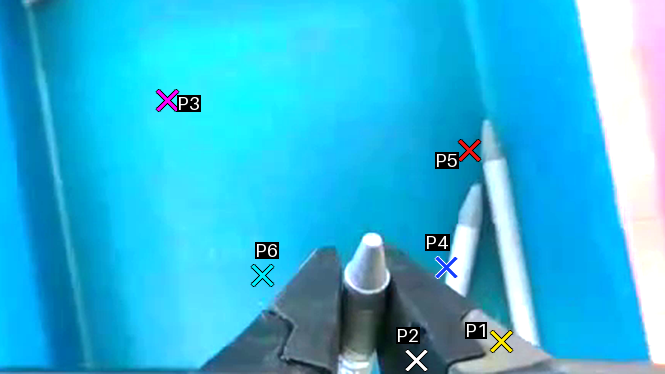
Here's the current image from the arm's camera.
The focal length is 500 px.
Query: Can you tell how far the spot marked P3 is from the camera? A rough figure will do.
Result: approximately 7 in
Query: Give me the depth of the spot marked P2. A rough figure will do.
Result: approximately 3 in
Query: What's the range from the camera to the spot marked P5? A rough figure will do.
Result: approximately 7 in
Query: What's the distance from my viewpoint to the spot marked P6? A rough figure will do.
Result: approximately 7 in
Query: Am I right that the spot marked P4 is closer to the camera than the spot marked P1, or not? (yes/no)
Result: no
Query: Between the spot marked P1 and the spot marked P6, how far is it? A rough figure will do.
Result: approximately 5 in
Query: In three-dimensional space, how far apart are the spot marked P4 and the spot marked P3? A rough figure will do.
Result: approximately 5 in
